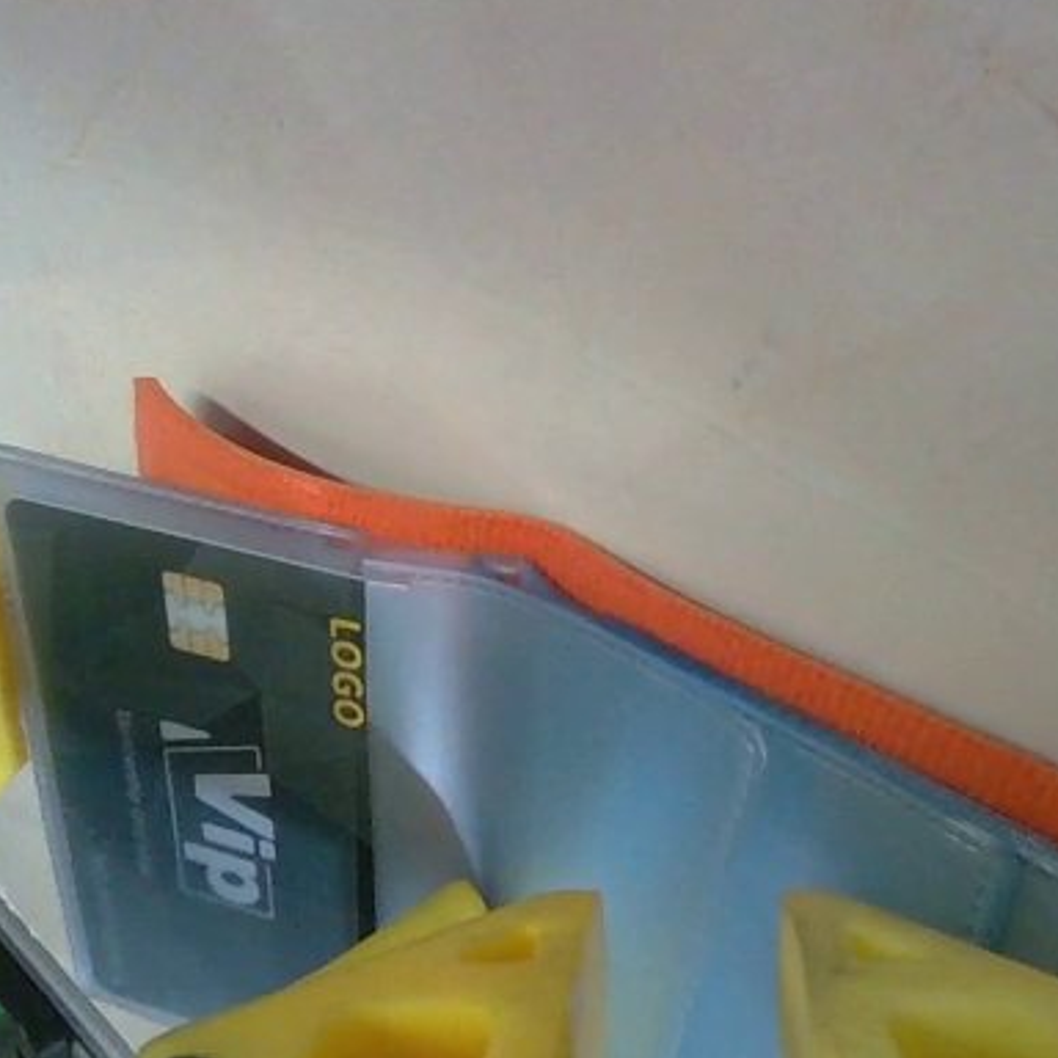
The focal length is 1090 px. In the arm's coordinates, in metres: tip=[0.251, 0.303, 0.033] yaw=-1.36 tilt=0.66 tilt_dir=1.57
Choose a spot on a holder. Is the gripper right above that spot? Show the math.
Holder: at (847, 816)
Going straight down, the gripper lands at: (786, 858)
Offset right in the image ≈ 0.006 m
Offset up in the image ≈ 0.007 m
Image right, in the arm's axes = (cos(yaw), sin(yaw)) = (cos(-1.36), sin(-1.36)) = (0.209, -0.978)
Image up, in the arm's axes = (-sin(yaw), cos(yaw)) = (0.978, 0.209)
Move = offset right × image right + offset up × image up = 0.006 × (0.209, -0.978) + 0.007 × (0.978, 0.209) = (0.008, -0.004) m
Target = tip + move = (0.251, 0.303) + (0.008, -0.004) = (0.259, 0.299) m
Length of the move = √(0.008² + (-0.004)²) = 0.009 m
Lined up (within 0.02 m)? 0.009 < 0.02, so yes
